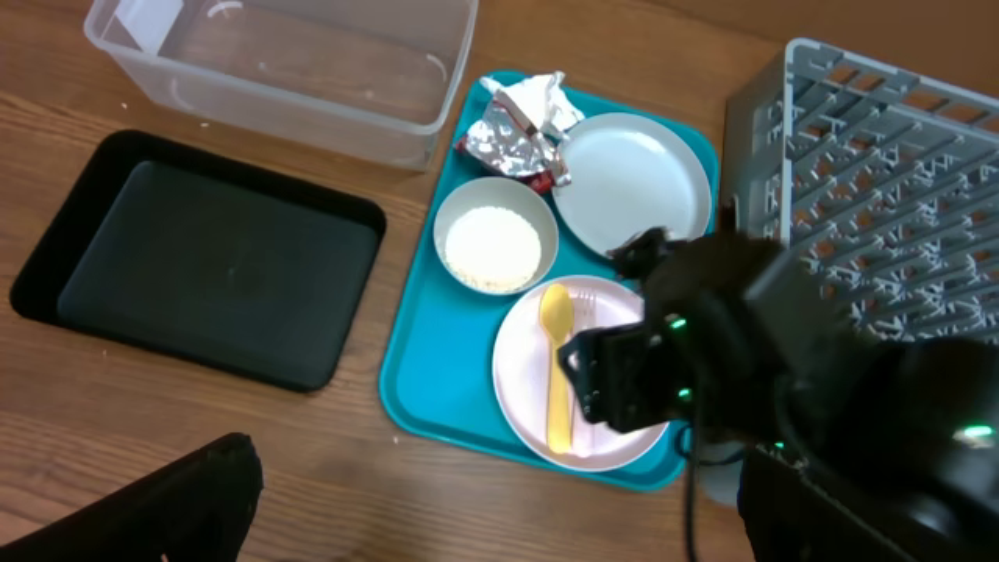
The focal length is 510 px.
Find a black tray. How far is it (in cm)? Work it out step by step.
Location: (203, 258)
Opposite edges: (169, 354), (228, 160)
Size in the image = √((228 - 169)² + (354 - 160)²) = 203 px
Actual size ≈ 19.2 cm
Depth = focal length · actual size / size in the image = 510 · 19.2 / 203 = 48.2 cm
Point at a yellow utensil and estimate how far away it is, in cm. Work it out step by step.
Location: (556, 303)
Opposite edges: (557, 284), (557, 453)
Size in the image = 453 - 284 = 169 px
Actual size ≈ 16.2 cm
Depth = focal length · actual size / size in the image = 510 · 16.2 / 169 = 48.9 cm
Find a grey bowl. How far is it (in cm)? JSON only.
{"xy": [487, 192], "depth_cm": 51.5}
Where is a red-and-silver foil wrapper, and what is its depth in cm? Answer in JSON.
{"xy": [528, 117], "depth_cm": 52.1}
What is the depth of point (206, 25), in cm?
55.4
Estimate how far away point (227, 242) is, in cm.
48.7
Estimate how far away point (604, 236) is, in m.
0.55
